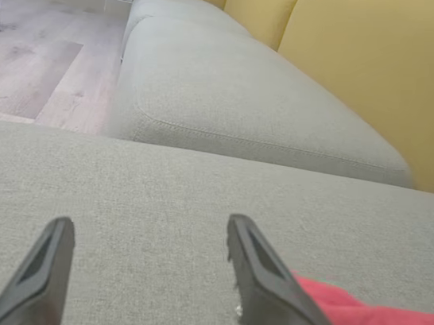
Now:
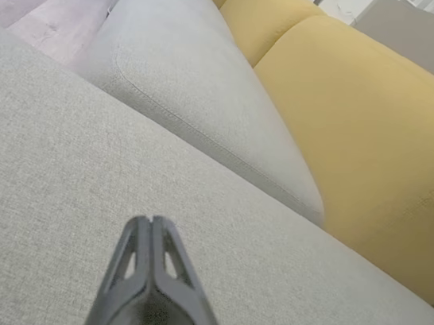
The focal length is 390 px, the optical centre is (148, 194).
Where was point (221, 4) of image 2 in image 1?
[223, 5]
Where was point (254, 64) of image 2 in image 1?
[277, 47]
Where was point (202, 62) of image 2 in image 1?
[221, 70]
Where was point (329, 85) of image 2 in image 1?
[361, 35]
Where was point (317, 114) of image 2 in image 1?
[360, 69]
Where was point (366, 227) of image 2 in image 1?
out of view
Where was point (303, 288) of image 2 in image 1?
[406, 267]
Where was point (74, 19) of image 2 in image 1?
[94, 78]
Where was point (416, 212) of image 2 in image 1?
out of view
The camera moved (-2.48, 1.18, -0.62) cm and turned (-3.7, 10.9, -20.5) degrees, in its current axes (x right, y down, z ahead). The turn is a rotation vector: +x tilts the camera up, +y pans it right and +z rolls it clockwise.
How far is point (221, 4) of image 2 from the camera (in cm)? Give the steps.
Match in image 1: (223, 5)
Lens distortion: small
With the camera's turn undone = (223, 5) rotated by (3.7, -10.9, 20.5) degrees = (216, 6)
Disparity in x = 216 - 221 = -5 px, too small to triangulate
Estimated depth ~ 263.3 cm
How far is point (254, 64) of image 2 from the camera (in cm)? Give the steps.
Match in image 1: (277, 47)
Lens distortion: small
With the camera's turn undone = (277, 47) rotated by (3.7, -10.9, 20.5) degrees = (248, 67)
Disparity in x = 248 - 254 = -6 px, too small to triangulate
Estimated depth ~ 169.1 cm
